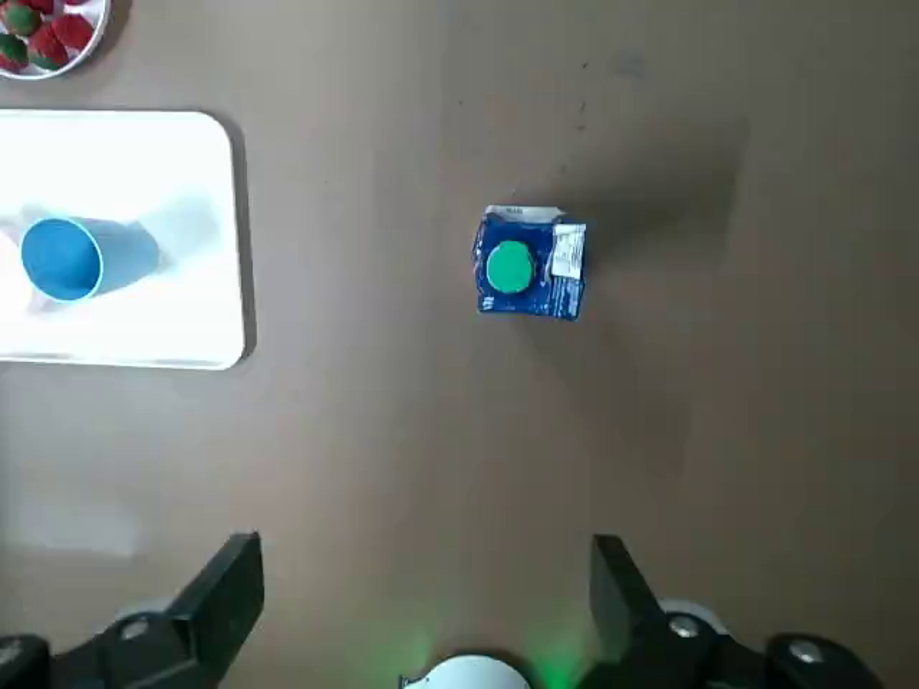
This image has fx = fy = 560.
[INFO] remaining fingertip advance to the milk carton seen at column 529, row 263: 24 centimeters
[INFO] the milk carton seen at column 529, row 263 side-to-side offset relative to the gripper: 5 centimeters right
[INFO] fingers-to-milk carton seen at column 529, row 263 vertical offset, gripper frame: 8 centimeters up
